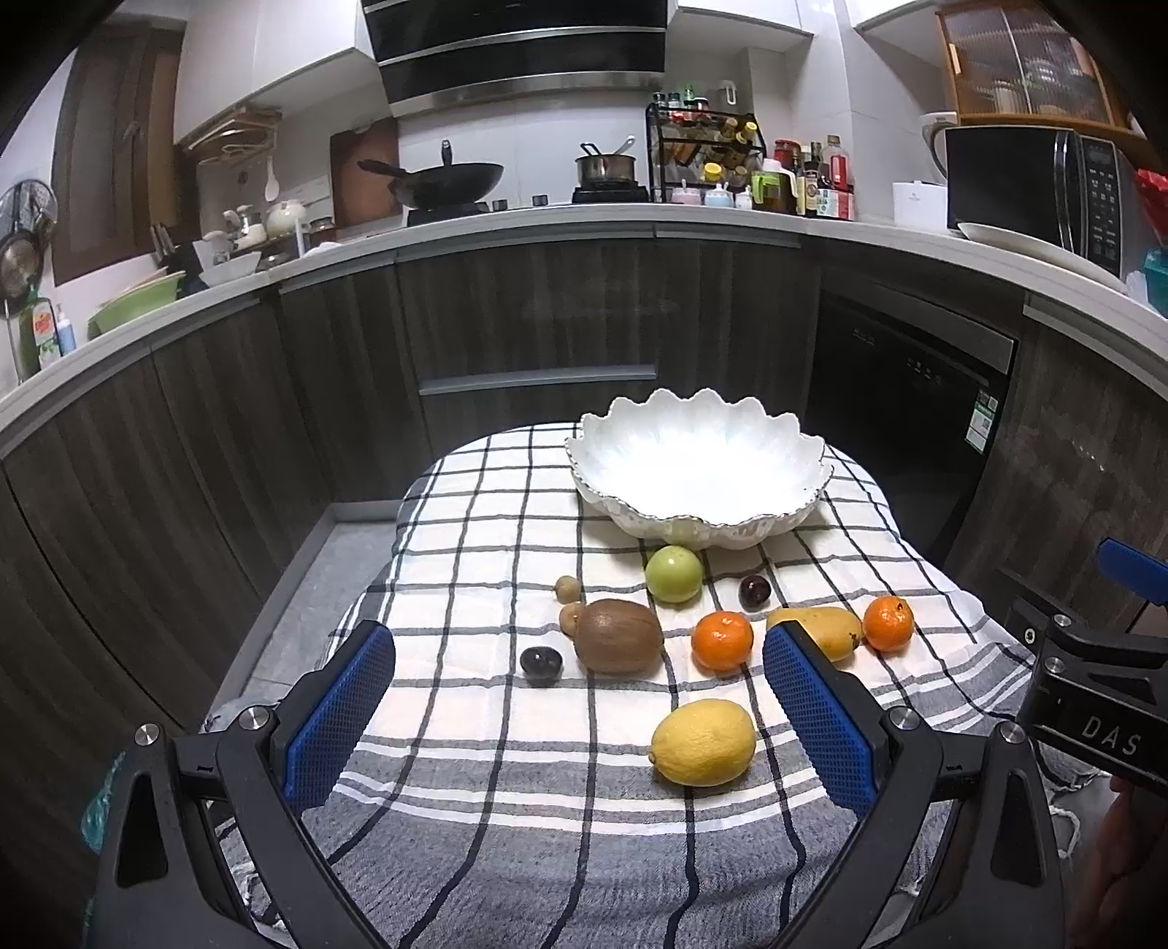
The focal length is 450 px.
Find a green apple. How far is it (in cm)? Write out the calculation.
Position in the image: (675, 568)
Edge pixels: (645, 574), (702, 574)
Apparent size = 702 - 645 = 57 px
Real size ≈ 4.7 cm
Distance from the camera = focal length · real size / apparent size = 450 · 4.7 / 57 = 37.1 cm
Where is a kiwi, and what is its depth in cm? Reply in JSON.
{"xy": [618, 634], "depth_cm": 29.0}
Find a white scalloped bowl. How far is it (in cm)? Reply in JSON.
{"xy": [695, 472], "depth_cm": 53.2}
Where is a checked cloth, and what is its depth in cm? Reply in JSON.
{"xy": [493, 809], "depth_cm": 22.2}
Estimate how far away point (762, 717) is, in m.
0.266
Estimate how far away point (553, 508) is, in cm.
49.4
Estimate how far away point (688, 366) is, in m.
1.027
